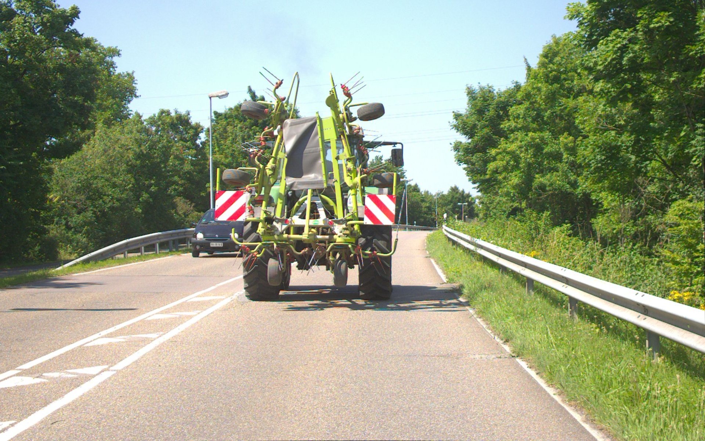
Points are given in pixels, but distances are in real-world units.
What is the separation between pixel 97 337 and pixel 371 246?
4.52 meters

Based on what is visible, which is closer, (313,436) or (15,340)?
(313,436)

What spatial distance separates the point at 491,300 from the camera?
59.3ft

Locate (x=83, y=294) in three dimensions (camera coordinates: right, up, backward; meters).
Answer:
(-4.39, -1.28, -20.75)

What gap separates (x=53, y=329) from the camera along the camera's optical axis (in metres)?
14.9

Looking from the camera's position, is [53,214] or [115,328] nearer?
[115,328]

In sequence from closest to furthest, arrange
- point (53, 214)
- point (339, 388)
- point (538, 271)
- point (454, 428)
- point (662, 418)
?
1. point (662, 418)
2. point (454, 428)
3. point (339, 388)
4. point (538, 271)
5. point (53, 214)

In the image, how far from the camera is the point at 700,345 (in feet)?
29.4

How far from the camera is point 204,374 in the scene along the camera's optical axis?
36.4 feet

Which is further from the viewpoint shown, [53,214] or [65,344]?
[53,214]

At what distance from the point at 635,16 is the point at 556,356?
12.8m

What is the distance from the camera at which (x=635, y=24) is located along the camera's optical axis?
891 inches

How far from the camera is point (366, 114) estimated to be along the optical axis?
59.8 feet

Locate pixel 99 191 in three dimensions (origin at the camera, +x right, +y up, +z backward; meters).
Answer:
(-10.63, 1.03, -53.33)

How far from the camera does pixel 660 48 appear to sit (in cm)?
2189

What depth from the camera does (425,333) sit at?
1470 centimetres

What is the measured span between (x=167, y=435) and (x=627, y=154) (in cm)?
2121

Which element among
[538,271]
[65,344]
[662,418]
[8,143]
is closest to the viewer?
[662,418]

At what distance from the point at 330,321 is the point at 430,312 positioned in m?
1.93

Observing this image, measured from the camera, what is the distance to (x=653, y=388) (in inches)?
334

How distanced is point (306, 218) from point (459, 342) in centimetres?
454

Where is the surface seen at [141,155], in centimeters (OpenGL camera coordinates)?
(-940, 271, -5668)

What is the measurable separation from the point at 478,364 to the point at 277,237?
622 cm
